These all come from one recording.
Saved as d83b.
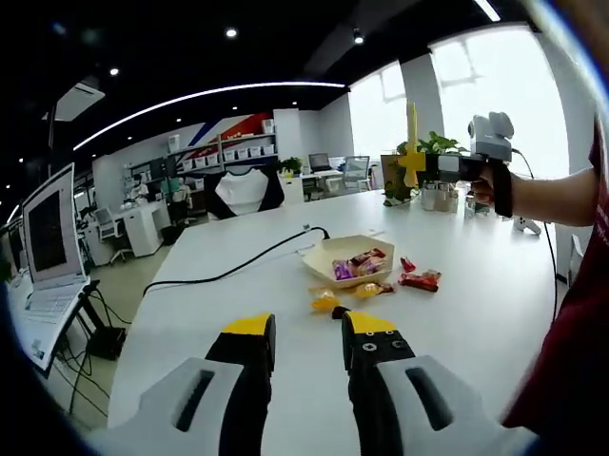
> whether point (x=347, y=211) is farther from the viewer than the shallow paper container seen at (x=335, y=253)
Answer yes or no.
Yes.
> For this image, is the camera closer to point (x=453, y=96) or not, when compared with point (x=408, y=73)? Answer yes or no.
Yes.
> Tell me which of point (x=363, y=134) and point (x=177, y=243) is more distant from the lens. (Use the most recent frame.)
Point (x=363, y=134).
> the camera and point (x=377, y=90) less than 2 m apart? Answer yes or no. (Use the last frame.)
No.
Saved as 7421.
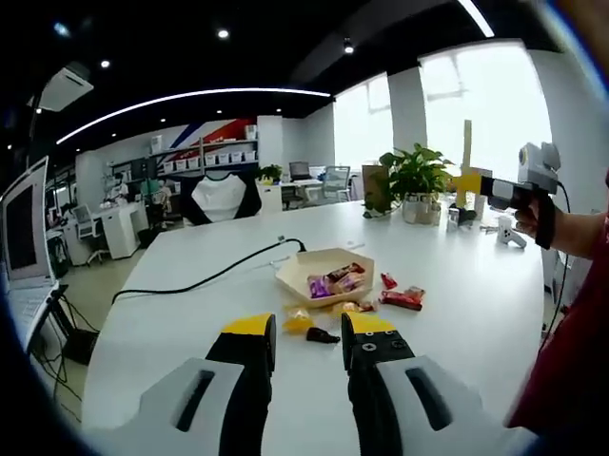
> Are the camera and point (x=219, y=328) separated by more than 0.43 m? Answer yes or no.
No.
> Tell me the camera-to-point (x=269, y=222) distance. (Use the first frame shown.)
0.86 m.
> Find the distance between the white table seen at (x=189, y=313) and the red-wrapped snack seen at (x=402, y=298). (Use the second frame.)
0.40 m.
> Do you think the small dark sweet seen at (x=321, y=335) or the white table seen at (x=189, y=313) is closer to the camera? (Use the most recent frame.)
The small dark sweet.
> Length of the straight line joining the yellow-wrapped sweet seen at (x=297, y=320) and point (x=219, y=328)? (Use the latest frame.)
0.14 m.
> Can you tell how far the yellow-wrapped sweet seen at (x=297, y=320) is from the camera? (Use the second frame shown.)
0.28 m.
